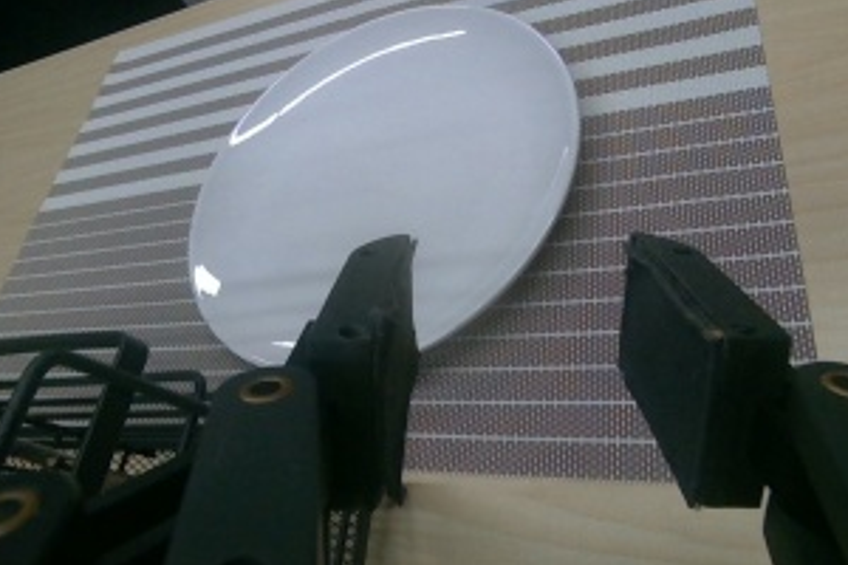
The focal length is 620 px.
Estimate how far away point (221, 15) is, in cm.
45.0
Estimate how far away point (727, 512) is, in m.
0.181
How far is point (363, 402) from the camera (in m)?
0.074
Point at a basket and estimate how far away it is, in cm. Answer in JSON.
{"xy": [21, 394], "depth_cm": 9.5}
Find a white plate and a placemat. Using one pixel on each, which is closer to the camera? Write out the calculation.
White plate: pixel (388, 165), depth ≈ 29.8 cm
Placemat: pixel (713, 111), depth ≈ 24.8 cm
Compare the depths: 24.8 < 29.8
Answer: placemat
